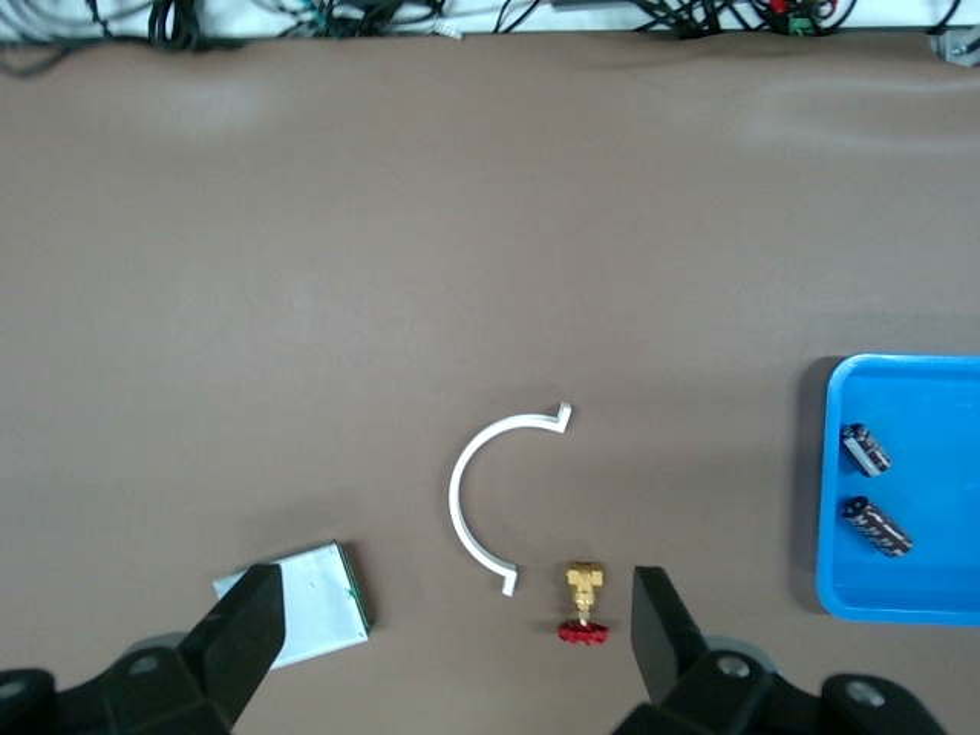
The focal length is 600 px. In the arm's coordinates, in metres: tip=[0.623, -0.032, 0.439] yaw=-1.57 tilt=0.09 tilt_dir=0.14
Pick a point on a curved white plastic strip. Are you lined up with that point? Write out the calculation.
Curved white plastic strip: pixel (556, 424)
Going straight down, the gripper lands at: (491, 438)
Offset right in the picture ~ 0.065 m
Offset up in the picture ~ 0.013 m
Picture right, in the arm's axes = (cos(yaw), sin(yaw)) = (cos(-1.57), sin(-1.57)) = (0.001, -1.000)
Picture up, in the arm's axes = (-sin(yaw), cos(yaw)) = (1.000, 0.001)
Move = offset right * picture right + offset up * picture up = 0.065 * (0.001, -1.000) + 0.013 * (1.000, 0.001) = (0.013, -0.065) m
Target = tip + move = (0.623, -0.032) + (0.013, -0.065) = (0.636, -0.097) m
Length of the move = sqrt(0.013**2 + (-0.065)**2) = 0.066 m
Lined up (within 0.02 m)? 0.066 >= 0.02, so no
